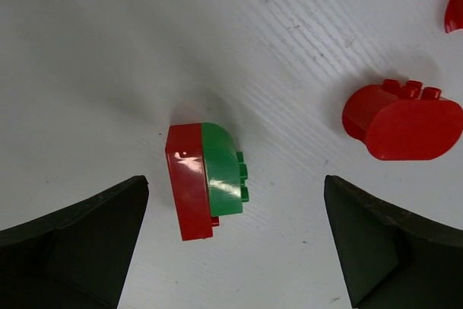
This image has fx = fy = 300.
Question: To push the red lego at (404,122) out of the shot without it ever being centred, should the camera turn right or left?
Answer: left

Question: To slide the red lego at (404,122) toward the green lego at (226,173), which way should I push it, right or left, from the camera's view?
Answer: left

